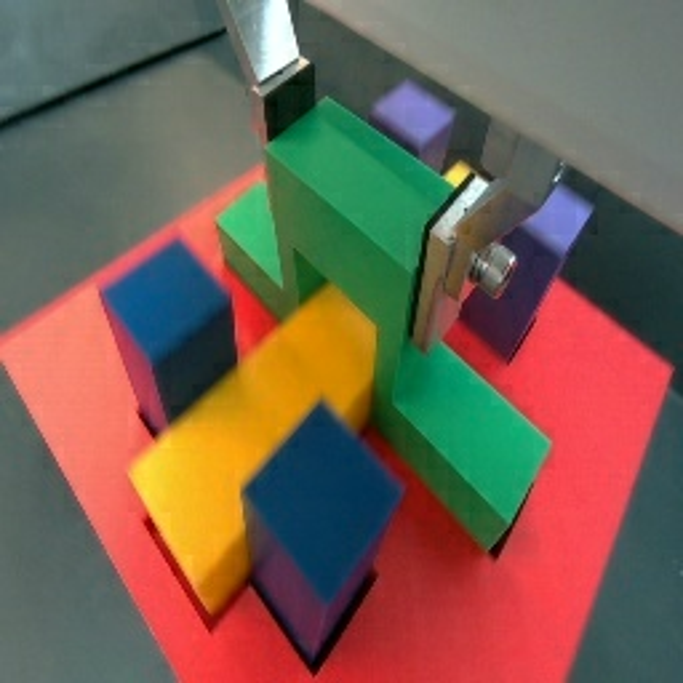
As for the spot at column 358, row 377 and the spot at column 673, row 385, the farther away is the spot at column 673, row 385.
The range from the camera to the spot at column 313, row 558 is 98 mm.
Relative to the camera, the spot at column 396, row 625 sits at a depth of 143 mm.
From the lens, the spot at column 110, row 404 is about 171 mm away.
In camera coordinates, the spot at column 118, row 36 has a depth of 377 mm.
The spot at column 409, row 633 is at a depth of 143 mm.
